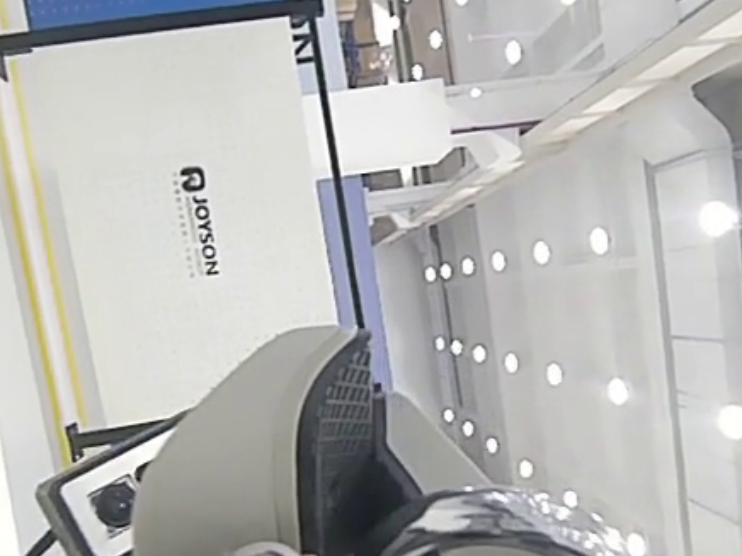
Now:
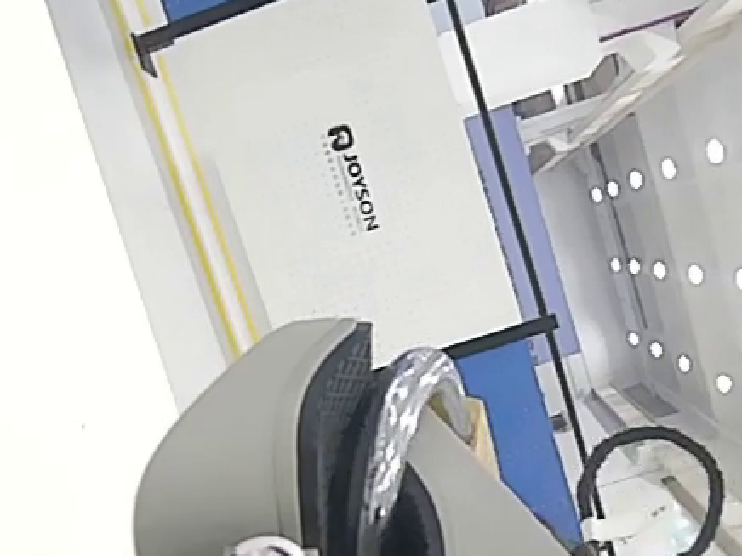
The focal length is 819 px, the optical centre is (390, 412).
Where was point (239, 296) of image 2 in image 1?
[60, 317]
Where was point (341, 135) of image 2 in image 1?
[193, 176]
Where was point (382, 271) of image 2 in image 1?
[215, 316]
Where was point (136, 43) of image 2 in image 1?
out of view
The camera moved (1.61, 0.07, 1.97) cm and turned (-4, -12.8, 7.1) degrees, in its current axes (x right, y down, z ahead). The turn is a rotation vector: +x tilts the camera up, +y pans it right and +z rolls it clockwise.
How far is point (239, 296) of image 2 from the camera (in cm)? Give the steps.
Same point in image 1: (60, 317)
Lens distortion: small
With the camera's turn undone = (60, 317) rotated by (4, 12.8, -7.1) degrees = (244, 295)
Shift in x = 244 - 239 = 5 px, too small to triangulate
Estimated depth ≈ 320.1 cm
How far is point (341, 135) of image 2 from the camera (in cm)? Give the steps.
Same point in image 1: (193, 176)
Lens distortion: small
With the camera's turn undone = (193, 176) rotated by (4, 12.8, -7.1) degrees = (346, 136)
Shift in x = 346 - 341 = 5 px, too small to triangulate
Estimated depth ≈ 297.7 cm
